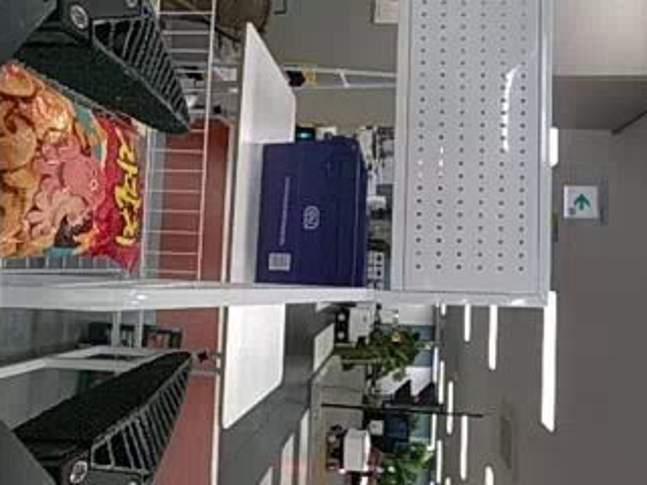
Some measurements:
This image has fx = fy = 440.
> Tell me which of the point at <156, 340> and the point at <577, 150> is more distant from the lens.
point at <577, 150>
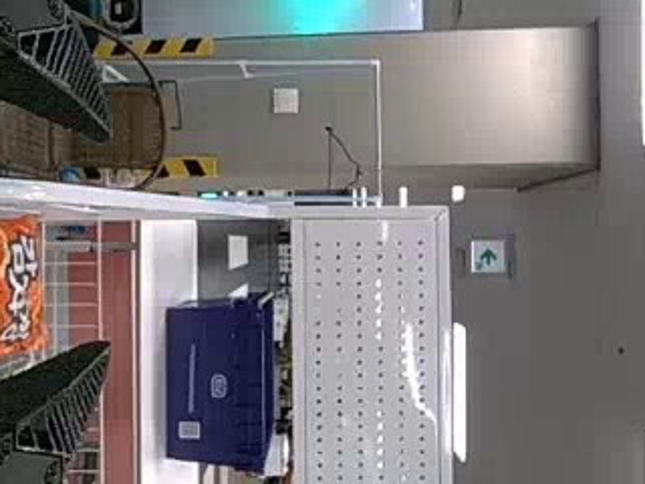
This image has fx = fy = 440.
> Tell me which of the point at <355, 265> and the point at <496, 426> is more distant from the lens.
point at <496, 426>
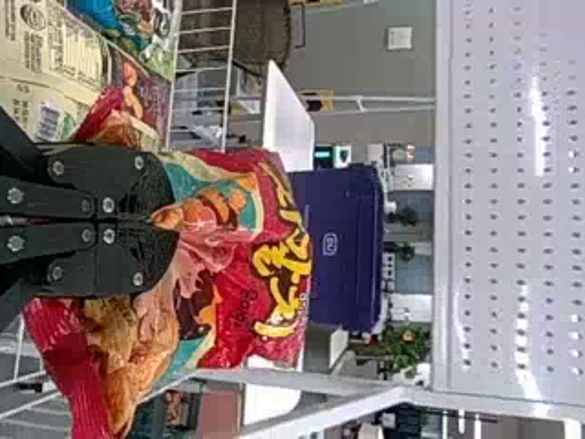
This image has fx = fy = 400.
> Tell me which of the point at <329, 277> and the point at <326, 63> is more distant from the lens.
point at <326, 63>
